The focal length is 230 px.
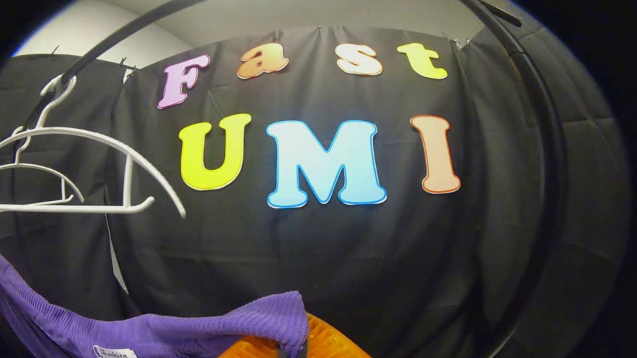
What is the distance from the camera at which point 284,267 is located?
2.039ft

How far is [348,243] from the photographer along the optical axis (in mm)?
643

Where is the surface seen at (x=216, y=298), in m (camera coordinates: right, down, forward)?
(-0.334, 0.442, 0.595)

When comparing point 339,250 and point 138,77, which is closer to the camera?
point 339,250

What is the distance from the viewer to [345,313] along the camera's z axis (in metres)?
0.60

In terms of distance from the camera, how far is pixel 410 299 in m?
0.63

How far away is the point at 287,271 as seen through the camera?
61.9cm

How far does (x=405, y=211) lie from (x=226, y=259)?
591mm

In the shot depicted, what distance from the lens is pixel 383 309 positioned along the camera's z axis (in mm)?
611

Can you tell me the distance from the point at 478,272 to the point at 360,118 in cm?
77.0

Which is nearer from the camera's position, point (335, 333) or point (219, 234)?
point (335, 333)

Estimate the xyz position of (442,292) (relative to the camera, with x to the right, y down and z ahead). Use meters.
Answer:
(0.480, 0.447, 0.647)

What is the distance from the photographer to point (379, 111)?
2.458 feet

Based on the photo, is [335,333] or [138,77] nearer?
[335,333]

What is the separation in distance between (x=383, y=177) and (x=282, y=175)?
12.45 inches

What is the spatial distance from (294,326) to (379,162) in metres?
0.66

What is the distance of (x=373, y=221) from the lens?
2.169ft

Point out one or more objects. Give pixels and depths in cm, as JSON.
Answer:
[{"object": "wrinkled black cloth wall", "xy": [333, 261], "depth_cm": 62.9}]
